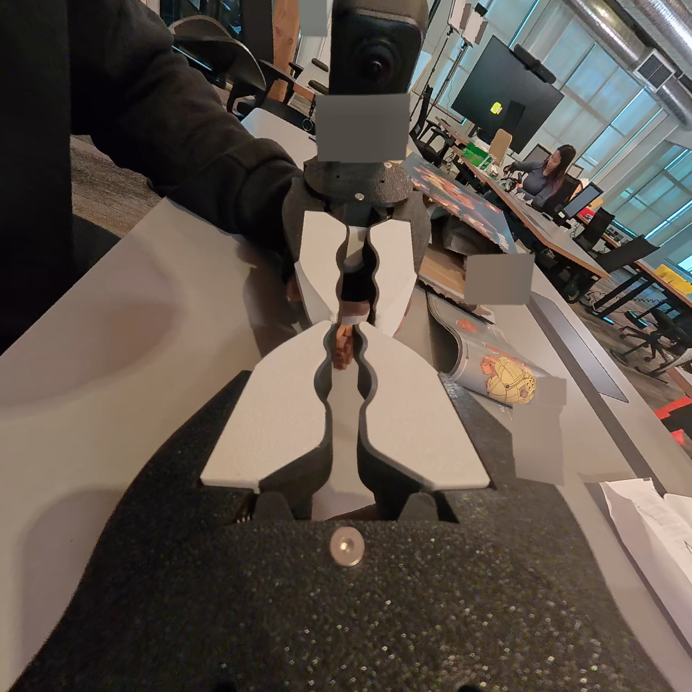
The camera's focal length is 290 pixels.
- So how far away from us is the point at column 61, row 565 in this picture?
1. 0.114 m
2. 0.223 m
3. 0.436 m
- 1
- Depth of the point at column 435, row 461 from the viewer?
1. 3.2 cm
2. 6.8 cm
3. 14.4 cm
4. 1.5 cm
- 2
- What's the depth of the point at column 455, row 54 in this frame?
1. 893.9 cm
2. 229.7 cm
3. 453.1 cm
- 3
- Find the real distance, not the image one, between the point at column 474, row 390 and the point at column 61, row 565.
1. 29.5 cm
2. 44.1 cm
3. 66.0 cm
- 1
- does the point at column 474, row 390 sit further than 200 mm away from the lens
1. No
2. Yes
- 2
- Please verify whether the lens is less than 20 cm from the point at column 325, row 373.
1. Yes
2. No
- 1
